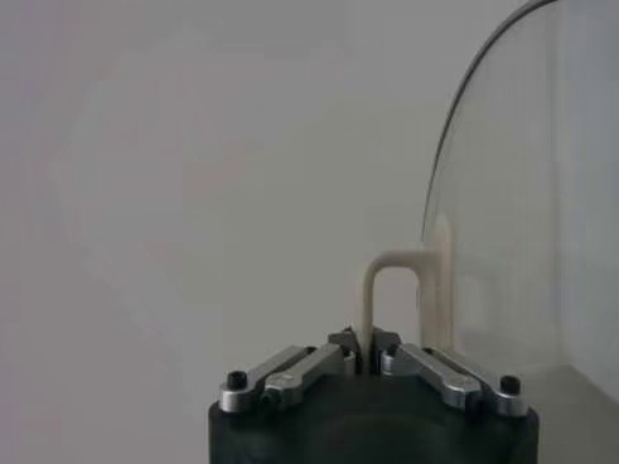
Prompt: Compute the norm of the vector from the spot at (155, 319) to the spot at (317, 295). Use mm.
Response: About 233 mm.

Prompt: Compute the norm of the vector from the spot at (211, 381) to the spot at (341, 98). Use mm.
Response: About 439 mm.

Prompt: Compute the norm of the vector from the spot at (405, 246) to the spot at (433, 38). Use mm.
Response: About 281 mm.

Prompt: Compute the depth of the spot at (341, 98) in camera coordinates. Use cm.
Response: Around 55.6 cm.

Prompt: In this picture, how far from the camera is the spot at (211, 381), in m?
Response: Looks like 0.612 m.

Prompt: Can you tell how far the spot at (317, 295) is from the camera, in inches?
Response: It's about 23.1 in away.

